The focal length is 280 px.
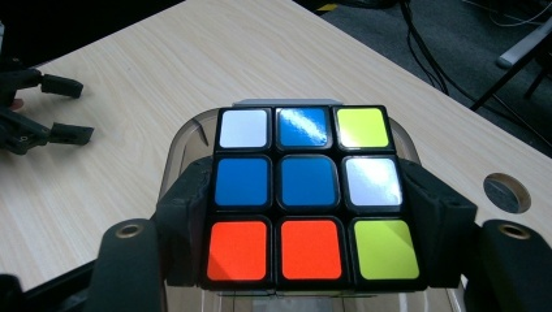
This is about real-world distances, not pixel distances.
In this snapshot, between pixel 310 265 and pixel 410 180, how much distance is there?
1.52 inches

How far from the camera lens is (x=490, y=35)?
1467 mm

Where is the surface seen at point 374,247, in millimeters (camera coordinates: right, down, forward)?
(26, 24, 75)

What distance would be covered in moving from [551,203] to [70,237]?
20.16 inches

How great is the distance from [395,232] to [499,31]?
1941 mm

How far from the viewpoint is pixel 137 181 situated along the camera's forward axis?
0.316m

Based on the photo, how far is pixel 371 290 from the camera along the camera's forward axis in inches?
2.77

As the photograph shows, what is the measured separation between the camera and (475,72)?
1325mm

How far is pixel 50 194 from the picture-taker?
306 mm

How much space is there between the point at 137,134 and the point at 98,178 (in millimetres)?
68

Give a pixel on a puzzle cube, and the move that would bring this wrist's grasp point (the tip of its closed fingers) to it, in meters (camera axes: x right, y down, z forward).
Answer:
[306, 195], offset (0.000, 0.005, -0.030)

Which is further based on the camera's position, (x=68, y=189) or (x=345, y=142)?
(x=68, y=189)

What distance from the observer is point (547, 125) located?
114.5 cm

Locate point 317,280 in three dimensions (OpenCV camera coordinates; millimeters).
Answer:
(10, 31, 71)

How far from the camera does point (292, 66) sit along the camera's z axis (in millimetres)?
413

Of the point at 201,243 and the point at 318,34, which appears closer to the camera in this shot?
the point at 201,243

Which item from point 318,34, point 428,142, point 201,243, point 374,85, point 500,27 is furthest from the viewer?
point 500,27

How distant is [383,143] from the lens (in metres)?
0.091
